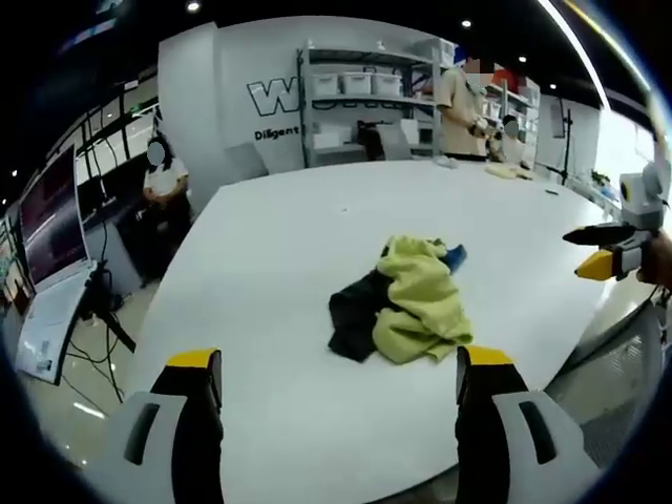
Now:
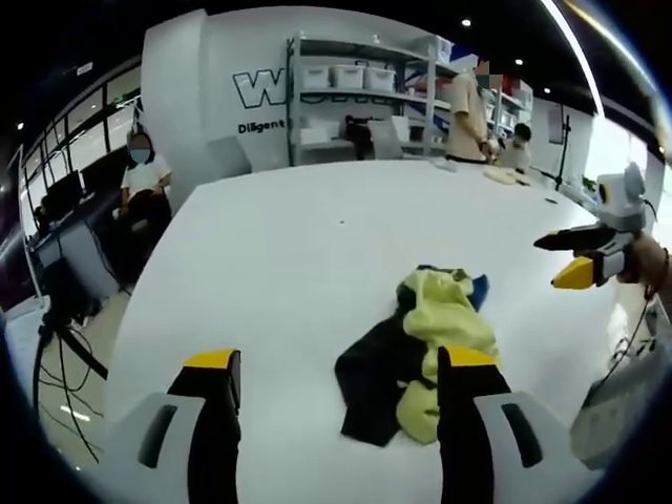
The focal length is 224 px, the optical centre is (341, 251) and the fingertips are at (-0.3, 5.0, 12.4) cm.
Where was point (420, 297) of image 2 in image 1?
[392, 249]
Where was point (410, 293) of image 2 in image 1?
[387, 249]
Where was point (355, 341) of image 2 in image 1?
[346, 287]
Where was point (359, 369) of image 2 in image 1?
[345, 302]
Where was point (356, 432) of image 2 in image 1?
[340, 349]
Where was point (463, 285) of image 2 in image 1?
[436, 247]
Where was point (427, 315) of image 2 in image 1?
[396, 259]
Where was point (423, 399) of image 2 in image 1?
[390, 319]
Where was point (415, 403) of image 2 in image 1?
[385, 324]
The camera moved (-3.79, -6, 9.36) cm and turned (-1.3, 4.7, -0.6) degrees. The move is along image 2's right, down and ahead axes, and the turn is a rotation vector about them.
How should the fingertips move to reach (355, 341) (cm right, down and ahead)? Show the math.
Match in image 1: (346, 287)
Lens distortion: too large to triangulate
Depth by eye ≈ 25.7 cm
Right of the camera ≈ 1.7 cm
Down from the camera ≈ 11.0 cm
From the fingertips = (right, down, depth) - fingertips = (1.7, 11.0, 25.7) - (-0.3, 5.0, 12.4) = (2.0, 6.0, 13.3) cm
Between the fingers? no
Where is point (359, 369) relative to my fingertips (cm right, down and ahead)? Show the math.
Match in image 1: (345, 302)
Lens distortion: too large to triangulate
Depth by eye ≈ 21.9 cm
Right of the camera ≈ 2.0 cm
Down from the camera ≈ 12.8 cm
From the fingertips = (right, down, depth) - fingertips = (2.0, 12.8, 21.9) - (-0.3, 5.0, 12.4) = (2.3, 7.8, 9.5) cm
Between the fingers? no
